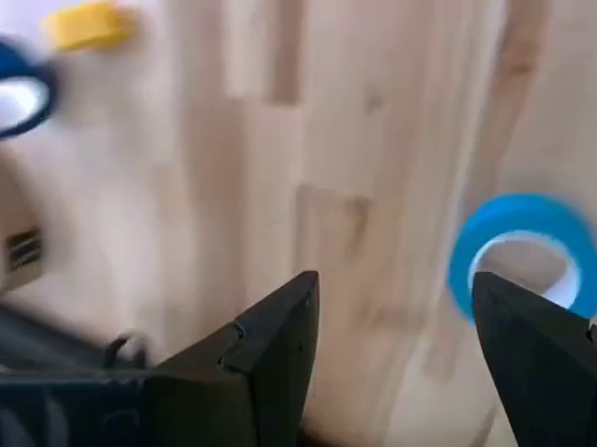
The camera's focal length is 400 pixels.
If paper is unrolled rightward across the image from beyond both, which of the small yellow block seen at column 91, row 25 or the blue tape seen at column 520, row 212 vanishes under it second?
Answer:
the blue tape
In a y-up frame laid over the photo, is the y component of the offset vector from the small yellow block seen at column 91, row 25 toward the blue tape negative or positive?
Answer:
negative
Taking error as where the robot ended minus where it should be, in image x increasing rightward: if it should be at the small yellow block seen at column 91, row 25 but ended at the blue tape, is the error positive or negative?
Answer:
positive
